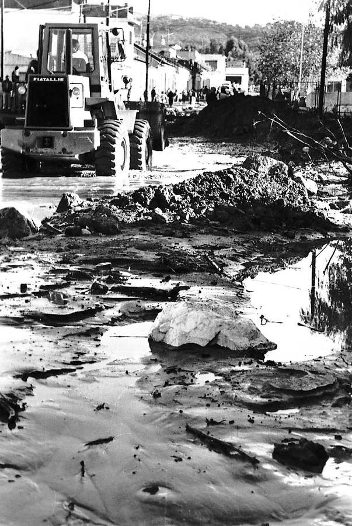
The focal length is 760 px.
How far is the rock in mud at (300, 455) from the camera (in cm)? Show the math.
Endpoints: (274, 445), (325, 464)
Physical span ≈ 27.1 cm
Span in pixels = sqrt((325 - 274)^2 + (464 - 445)^2) = 54 px
Depth = focal length * physical span / span in pixels = 760 * 27.1 / 54 = 381.4 cm
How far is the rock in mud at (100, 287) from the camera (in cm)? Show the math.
Endpoints: (90, 288), (108, 288)
Physical span ≈ 17.5 cm
Span in pixels = 108 - 90 = 18 px
Depth = focal length * physical span / span in pixels = 760 * 17.5 / 18 = 738.9 cm
